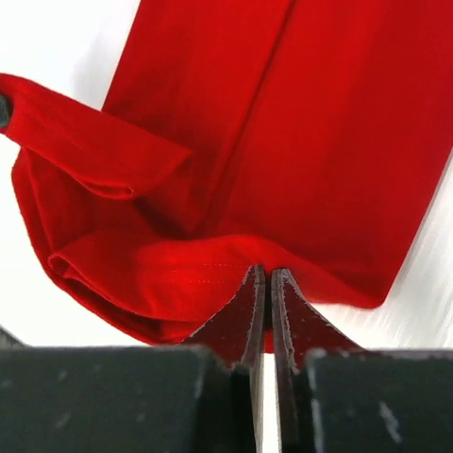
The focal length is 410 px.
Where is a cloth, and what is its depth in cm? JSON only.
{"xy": [260, 153], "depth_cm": 24.4}
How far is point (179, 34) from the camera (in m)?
0.264
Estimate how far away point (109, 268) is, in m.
0.203
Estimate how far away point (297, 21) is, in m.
0.236
